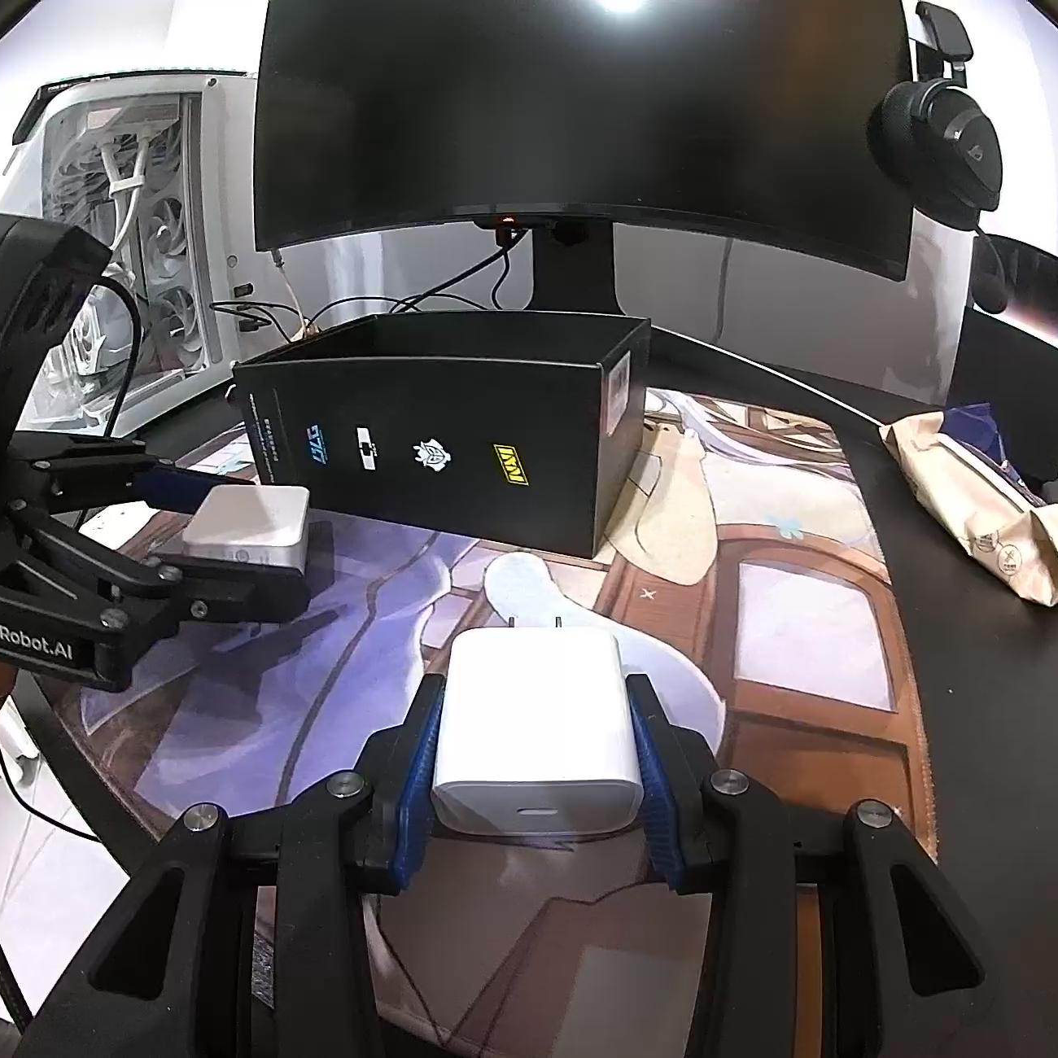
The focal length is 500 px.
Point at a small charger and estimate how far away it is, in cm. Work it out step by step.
Location: (535, 723)
Endpoints: (439, 734), (634, 734)
Span in the image = 634 − 439 = 195 px
Actual span ≈ 4.0 cm
Distance from the camera = focal length × actual span / span in the image = 500 × 4.0 / 195 = 10.3 cm
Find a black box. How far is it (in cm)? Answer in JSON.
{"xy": [456, 439], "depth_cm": 17.7}
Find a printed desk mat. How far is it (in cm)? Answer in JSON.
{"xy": [797, 619], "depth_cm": 15.8}
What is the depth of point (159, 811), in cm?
9.8
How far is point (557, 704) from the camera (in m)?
0.101
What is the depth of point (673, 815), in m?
0.071
